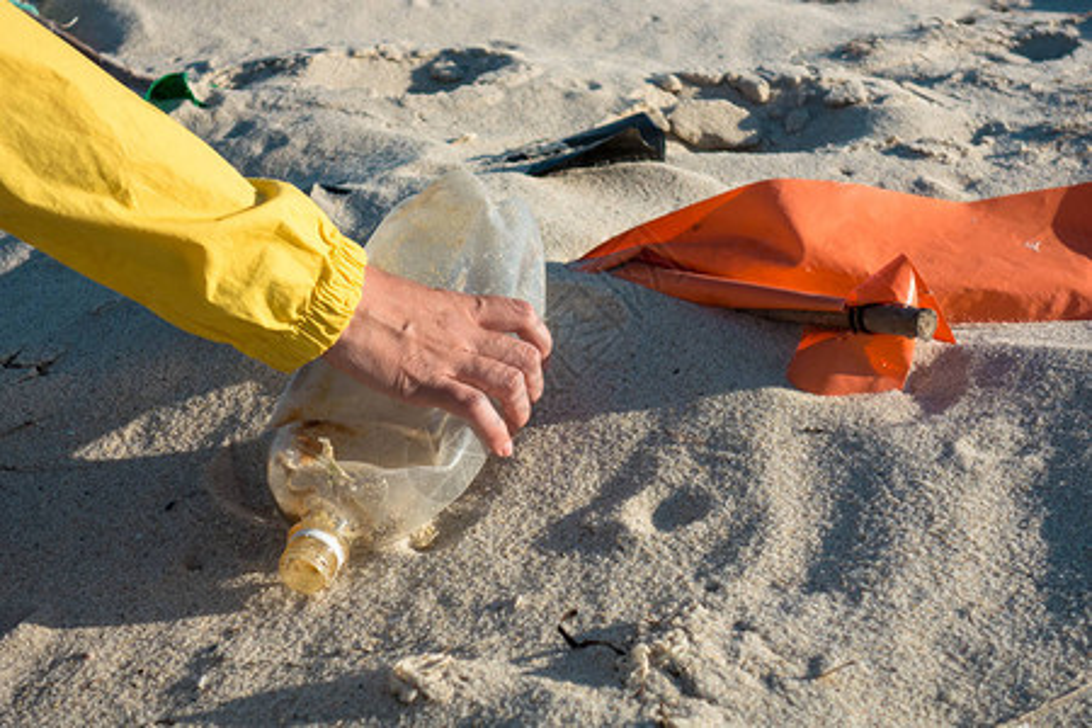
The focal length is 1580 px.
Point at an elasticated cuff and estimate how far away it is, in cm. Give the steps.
Position in the image: (321, 311)
Edges: (282, 370), (362, 248)
Apparent size = √((362 − 282)² + (370 − 248)²) = 146 px
Physical size ≈ 8.5 cm
Distance = focal length × physical size / apparent size = 1580 × 8.5 / 146 = 92.0 cm
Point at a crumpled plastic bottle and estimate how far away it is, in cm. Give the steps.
Position in the image: (384, 435)
Edges: (297, 590), (486, 197)
Apparent size = √((486 − 297)² + (590 − 197)²) = 436 px
Physical size ≈ 28.7 cm
Distance = focal length × physical size / apparent size = 1580 × 28.7 / 436 = 104.0 cm
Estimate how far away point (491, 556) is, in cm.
99.4
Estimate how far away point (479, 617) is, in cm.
94.7
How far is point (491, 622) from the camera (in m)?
0.940
